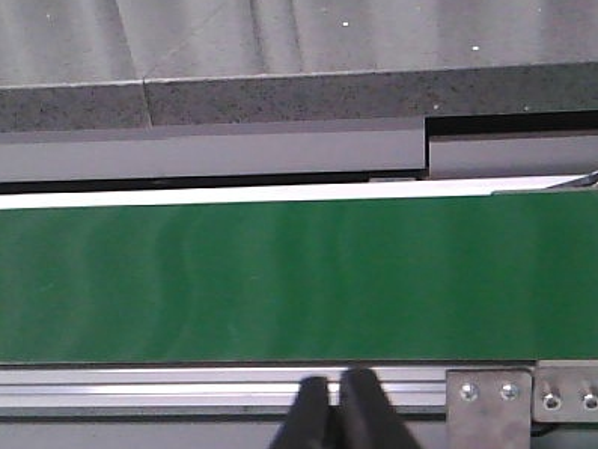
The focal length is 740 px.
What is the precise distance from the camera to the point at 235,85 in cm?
58.4

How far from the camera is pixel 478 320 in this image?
1.031 feet

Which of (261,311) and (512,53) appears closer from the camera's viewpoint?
(261,311)

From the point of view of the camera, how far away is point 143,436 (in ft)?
1.230

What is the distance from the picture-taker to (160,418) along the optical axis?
1.175 feet

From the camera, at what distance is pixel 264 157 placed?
24.62 inches

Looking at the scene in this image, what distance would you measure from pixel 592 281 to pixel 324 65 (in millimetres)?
323

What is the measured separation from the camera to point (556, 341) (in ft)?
0.971

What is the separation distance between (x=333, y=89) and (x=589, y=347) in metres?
0.337

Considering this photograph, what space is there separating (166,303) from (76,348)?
0.045m

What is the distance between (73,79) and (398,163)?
27.5 cm

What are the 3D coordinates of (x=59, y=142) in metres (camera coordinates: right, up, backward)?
(-0.202, 0.069, -0.638)

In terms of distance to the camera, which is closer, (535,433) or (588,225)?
(535,433)

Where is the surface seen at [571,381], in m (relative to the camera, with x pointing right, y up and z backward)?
(0.105, -0.061, -0.283)

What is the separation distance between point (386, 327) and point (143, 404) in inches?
4.24

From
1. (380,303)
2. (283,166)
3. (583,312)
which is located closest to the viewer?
(583,312)

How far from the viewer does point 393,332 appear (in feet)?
1.027

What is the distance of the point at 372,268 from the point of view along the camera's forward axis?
360mm

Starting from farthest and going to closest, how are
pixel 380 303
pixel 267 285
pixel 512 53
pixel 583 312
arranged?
pixel 512 53 → pixel 267 285 → pixel 380 303 → pixel 583 312

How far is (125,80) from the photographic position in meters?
0.601

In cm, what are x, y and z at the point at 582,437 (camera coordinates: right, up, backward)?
(13.3, -10.0, -34.4)

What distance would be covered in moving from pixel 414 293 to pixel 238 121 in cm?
30.2

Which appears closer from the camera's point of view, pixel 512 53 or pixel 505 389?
pixel 505 389
